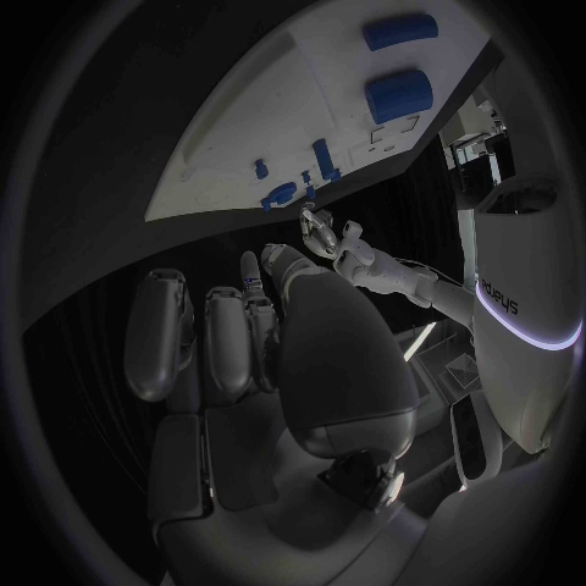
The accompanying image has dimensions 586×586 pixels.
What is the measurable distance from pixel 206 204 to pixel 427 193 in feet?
5.219

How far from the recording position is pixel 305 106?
0.098 meters

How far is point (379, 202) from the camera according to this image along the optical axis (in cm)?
105.9

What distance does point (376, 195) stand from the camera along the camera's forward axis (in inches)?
41.18

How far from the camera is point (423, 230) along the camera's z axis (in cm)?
107.7

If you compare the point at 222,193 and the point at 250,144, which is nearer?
the point at 250,144

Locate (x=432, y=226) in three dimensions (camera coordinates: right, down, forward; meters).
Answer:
(1.217, -0.440, 1.040)

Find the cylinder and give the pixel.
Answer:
[399, 92]

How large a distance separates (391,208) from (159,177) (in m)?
1.392

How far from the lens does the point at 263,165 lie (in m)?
0.154

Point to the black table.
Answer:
(147, 147)

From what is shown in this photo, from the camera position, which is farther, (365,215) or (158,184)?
(365,215)

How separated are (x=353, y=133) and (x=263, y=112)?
160mm

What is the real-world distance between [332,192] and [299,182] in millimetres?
299

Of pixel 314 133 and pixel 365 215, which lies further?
pixel 365 215

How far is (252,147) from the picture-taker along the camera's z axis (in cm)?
12.5

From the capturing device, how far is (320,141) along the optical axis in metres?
0.154

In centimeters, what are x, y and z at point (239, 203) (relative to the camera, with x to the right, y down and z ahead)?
(-9.4, -13.3, 28.6)

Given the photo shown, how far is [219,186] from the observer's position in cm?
19.0
